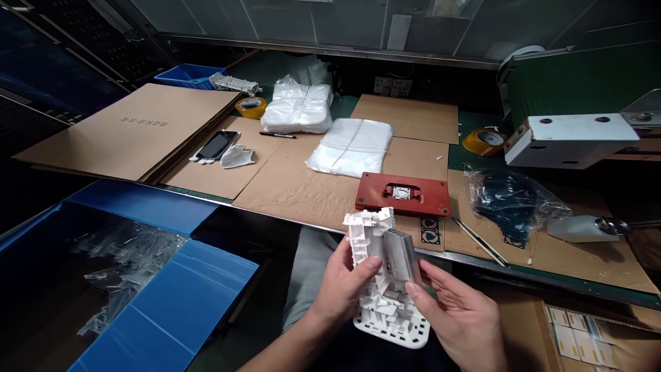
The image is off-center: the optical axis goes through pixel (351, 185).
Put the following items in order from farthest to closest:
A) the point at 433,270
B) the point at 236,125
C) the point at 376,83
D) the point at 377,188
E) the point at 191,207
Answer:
the point at 376,83 → the point at 236,125 → the point at 191,207 → the point at 377,188 → the point at 433,270

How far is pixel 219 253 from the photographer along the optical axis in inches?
15.76

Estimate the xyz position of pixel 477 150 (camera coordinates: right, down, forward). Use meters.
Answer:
(0.398, -0.147, 0.525)

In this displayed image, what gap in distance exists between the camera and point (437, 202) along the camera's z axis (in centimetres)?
37.4

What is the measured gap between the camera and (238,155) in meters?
0.505

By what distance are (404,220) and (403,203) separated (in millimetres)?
79

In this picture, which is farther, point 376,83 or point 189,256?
point 376,83

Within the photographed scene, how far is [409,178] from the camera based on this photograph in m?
0.412

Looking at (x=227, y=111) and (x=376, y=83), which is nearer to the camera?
(x=227, y=111)

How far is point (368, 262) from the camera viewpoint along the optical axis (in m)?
0.181

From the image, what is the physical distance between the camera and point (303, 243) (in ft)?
1.875

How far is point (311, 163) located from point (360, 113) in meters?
0.350

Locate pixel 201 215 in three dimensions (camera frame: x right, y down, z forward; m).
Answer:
(-0.426, 0.113, 0.471)

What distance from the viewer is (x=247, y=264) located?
0.371 metres

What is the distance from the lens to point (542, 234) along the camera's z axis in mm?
395

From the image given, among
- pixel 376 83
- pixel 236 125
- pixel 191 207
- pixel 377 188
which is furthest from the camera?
pixel 376 83

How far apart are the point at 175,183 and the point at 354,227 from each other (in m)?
0.594

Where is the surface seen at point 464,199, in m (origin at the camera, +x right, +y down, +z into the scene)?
(0.303, 0.051, 0.445)

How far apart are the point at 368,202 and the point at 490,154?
46.8cm

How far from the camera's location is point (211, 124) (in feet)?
1.891

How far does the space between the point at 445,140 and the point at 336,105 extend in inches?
18.05

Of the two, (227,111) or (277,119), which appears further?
(227,111)

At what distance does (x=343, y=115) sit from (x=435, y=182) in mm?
481
